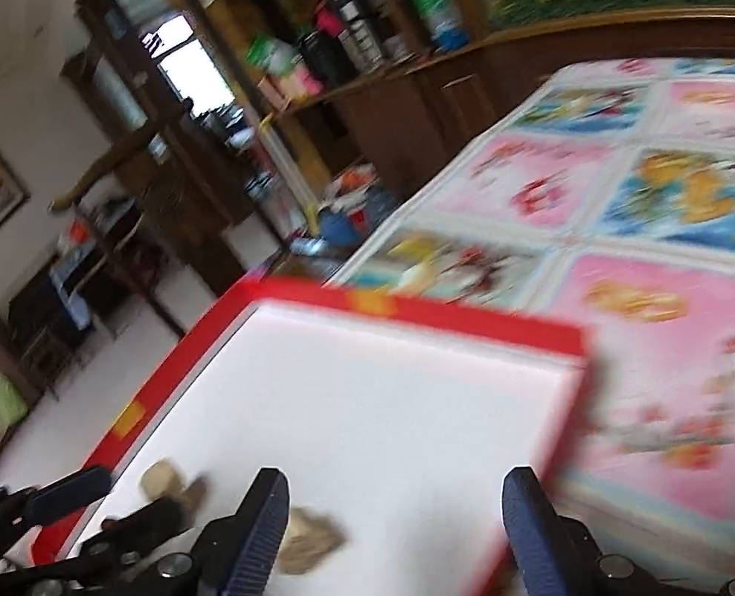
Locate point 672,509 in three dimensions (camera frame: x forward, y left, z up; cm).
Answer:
(11.9, -10.5, -6.9)

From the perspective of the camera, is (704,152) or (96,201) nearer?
(704,152)

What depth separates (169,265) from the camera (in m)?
3.862

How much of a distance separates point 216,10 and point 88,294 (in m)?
2.557

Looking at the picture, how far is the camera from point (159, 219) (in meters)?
1.048

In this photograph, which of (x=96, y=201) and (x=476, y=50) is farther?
(x=96, y=201)

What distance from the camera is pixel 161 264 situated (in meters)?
3.861

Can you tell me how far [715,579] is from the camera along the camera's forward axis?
0.092 m

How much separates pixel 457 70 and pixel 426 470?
4.517 feet

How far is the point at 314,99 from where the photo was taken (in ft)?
5.415

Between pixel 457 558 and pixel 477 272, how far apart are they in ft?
0.579

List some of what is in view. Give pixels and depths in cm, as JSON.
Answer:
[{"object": "counter", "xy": [696, 334], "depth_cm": 16.6}]

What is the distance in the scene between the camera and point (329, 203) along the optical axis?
5.897ft

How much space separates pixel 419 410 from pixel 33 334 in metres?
4.298

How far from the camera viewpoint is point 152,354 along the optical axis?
8.321 feet

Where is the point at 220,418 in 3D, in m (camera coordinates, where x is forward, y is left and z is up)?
(0.267, 0.092, -0.072)

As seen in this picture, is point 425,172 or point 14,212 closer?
point 425,172

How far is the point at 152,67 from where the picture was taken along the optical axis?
3017 mm
